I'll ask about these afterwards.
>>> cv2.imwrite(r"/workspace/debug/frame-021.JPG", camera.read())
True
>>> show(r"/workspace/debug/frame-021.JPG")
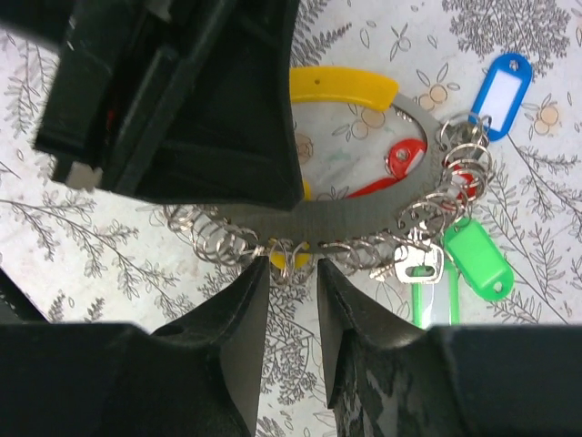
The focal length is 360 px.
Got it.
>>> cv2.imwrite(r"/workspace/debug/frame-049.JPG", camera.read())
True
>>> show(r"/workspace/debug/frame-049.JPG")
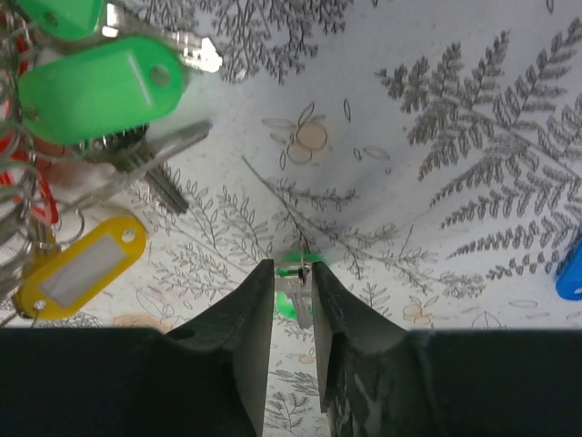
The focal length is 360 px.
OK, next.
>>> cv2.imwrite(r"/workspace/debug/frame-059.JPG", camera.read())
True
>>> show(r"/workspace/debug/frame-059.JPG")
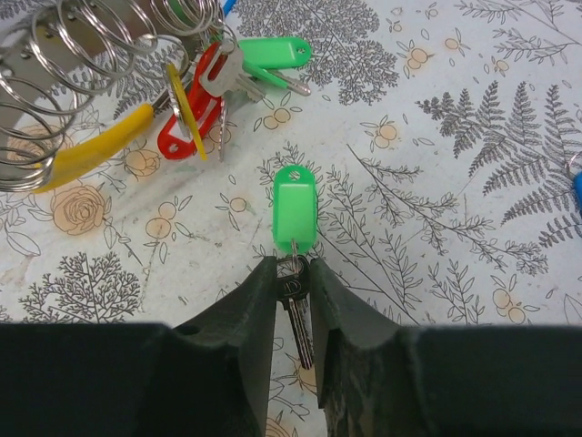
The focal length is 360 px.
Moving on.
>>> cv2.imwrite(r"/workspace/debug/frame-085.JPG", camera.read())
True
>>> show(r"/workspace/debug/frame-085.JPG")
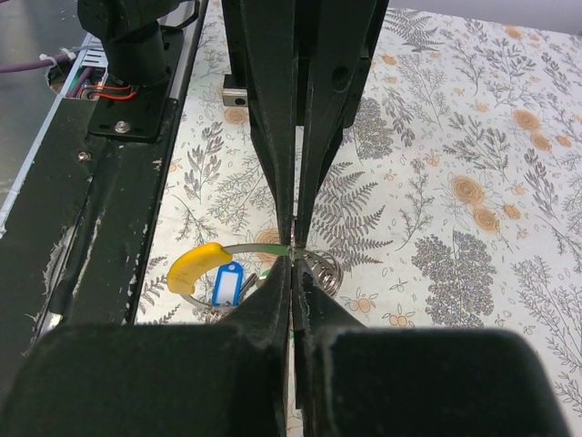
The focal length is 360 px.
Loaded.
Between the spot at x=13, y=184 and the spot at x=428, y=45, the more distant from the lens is the spot at x=428, y=45.
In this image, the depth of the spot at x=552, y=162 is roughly 46 cm.
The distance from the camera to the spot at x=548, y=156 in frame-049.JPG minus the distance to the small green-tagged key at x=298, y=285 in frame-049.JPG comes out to -5 cm.
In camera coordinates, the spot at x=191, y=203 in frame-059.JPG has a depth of 18 cm.
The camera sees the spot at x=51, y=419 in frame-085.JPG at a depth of 3 cm.
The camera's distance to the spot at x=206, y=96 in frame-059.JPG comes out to 17 cm.
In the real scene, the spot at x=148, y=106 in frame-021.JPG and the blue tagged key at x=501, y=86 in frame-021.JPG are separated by 18 cm, point to point.
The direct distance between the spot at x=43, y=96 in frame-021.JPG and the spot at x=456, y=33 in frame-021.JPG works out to 22 cm.
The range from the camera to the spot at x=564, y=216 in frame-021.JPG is 19 cm.
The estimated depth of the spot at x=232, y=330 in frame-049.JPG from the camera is 8 cm.
